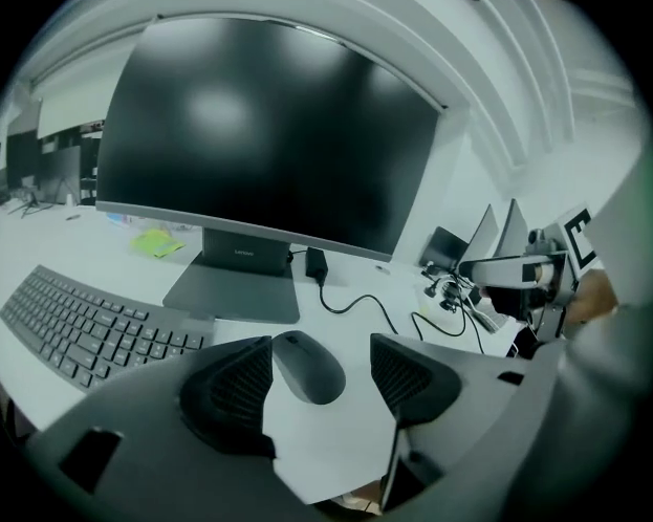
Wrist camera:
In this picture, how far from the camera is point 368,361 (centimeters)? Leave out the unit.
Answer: 21.7
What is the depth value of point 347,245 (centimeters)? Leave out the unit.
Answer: 25.8
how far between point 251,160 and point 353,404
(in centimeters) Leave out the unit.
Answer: 32.4
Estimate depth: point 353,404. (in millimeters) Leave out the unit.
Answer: 152
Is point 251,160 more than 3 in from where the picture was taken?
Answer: yes
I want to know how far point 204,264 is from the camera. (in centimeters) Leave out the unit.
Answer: 26.4
